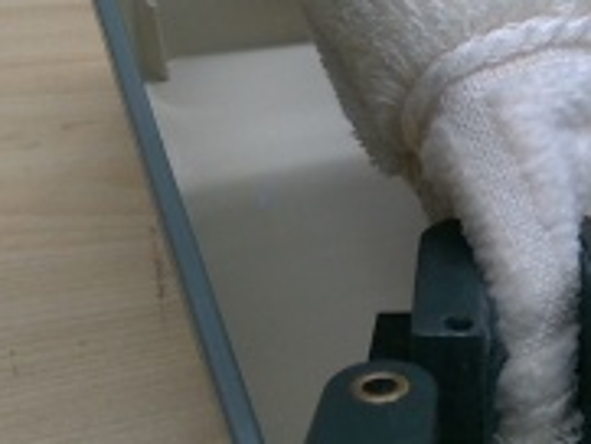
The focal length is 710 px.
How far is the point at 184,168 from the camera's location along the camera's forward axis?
0.278m

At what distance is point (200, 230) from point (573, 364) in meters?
0.189

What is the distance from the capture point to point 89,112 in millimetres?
297

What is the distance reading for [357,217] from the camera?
26.9cm

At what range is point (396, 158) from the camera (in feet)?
0.345

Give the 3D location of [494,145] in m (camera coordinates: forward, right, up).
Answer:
(0.089, 0.026, 0.010)

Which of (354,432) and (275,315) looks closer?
(354,432)

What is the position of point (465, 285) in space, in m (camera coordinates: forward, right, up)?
(0.084, 0.020, -0.008)

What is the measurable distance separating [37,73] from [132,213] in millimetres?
81

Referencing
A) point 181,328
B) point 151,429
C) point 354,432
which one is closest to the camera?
point 354,432

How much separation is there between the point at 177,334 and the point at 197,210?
1.92 inches

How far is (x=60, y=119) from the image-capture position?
294 mm

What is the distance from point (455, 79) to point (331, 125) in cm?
20.7

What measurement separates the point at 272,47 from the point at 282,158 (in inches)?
2.49

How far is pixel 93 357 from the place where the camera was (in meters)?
0.233

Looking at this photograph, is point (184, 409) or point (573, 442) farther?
point (184, 409)

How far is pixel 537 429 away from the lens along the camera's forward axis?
0.085 m

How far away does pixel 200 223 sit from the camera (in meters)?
0.263

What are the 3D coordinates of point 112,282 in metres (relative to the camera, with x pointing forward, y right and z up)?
(0.251, -0.058, -0.020)

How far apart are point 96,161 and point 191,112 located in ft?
0.131

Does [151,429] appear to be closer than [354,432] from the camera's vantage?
No

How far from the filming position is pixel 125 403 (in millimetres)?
225

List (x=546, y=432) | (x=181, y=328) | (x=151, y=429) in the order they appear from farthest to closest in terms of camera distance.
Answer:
(x=181, y=328) → (x=151, y=429) → (x=546, y=432)
